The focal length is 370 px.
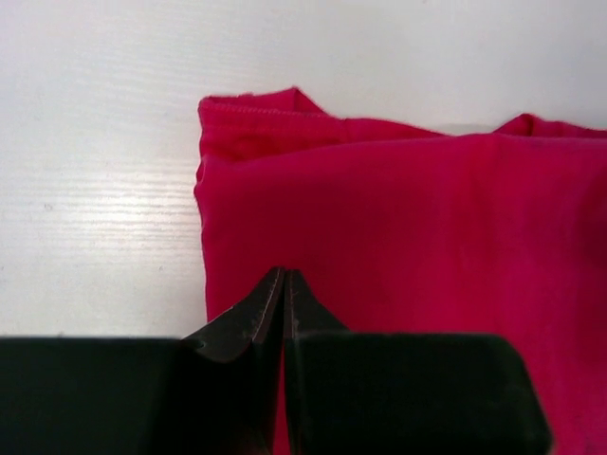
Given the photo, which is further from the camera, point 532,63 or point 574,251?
point 532,63

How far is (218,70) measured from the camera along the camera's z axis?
18.8cm

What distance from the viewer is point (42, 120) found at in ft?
0.57

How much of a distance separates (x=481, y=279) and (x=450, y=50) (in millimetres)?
129

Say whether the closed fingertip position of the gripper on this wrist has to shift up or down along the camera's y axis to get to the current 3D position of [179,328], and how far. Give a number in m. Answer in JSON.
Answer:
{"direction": "down", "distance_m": 0.031}

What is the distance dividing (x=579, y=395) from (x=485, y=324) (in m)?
0.05

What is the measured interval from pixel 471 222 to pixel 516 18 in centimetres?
13.3

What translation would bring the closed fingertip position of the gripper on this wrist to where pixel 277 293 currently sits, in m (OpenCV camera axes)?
(-0.001, 0.001, -0.037)

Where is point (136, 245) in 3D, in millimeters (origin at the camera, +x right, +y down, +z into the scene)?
(-82, 6, 184)

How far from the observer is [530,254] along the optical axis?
178 millimetres

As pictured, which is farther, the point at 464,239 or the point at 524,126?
the point at 524,126

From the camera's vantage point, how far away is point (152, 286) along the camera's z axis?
0.608ft

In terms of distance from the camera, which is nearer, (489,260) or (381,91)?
(489,260)

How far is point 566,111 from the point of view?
221mm

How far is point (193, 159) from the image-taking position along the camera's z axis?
0.614 ft

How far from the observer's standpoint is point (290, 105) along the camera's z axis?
0.18m

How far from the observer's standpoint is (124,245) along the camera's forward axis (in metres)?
0.18

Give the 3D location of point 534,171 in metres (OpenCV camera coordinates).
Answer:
(0.114, -0.030, 0.178)

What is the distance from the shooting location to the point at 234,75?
0.19 metres

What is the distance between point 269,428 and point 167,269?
124mm

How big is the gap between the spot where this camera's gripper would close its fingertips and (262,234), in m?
0.02

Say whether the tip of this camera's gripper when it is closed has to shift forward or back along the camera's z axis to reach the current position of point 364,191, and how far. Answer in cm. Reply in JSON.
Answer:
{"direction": "forward", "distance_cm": 2.0}

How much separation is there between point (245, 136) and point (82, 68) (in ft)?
0.29

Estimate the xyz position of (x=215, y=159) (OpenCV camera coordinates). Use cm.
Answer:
(-3.8, -3.3, 16.6)

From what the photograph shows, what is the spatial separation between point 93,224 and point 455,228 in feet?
0.58
